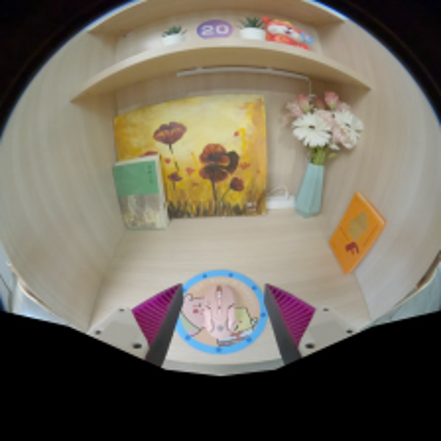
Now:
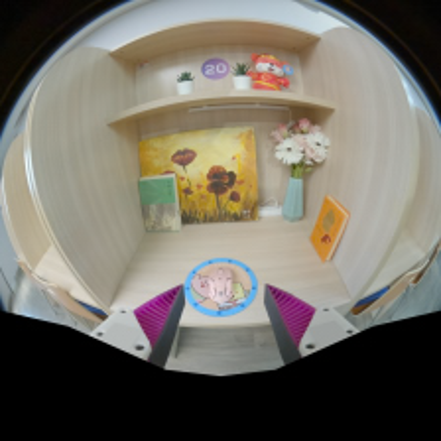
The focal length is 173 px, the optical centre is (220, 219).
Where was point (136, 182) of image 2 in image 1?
[111, 168]
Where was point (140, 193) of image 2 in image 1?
[116, 182]
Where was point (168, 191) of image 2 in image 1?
[149, 179]
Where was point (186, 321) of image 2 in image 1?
[175, 359]
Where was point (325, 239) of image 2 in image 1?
[352, 248]
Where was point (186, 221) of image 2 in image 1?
[173, 215]
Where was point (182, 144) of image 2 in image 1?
[167, 117]
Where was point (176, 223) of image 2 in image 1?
[161, 219]
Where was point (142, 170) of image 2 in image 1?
[118, 152]
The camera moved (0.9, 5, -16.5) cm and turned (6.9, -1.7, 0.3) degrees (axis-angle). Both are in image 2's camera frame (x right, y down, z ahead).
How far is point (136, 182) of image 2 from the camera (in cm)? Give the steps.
In image 1: (111, 168)
Lens distortion: too large to triangulate
Depth ≈ 66.0 cm
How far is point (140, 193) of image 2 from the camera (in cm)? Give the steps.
In image 1: (116, 182)
Lens distortion: too large to triangulate
Depth ≈ 68.4 cm
